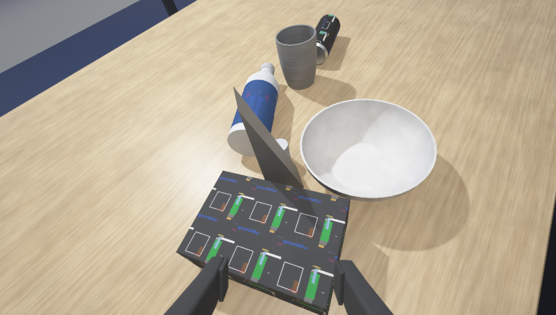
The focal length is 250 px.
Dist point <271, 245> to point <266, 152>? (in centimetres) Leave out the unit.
10.3
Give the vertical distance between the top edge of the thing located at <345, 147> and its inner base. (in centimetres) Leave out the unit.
5.5
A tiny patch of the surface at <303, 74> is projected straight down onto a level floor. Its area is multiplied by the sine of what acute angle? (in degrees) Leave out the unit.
6
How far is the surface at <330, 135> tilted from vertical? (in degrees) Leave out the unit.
44
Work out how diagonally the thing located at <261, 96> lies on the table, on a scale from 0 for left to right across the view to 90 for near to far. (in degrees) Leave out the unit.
82
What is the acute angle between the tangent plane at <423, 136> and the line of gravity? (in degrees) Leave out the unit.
18
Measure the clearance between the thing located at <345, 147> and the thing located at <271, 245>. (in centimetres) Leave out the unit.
0.8
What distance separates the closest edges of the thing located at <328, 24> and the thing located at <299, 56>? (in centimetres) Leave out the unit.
2.1
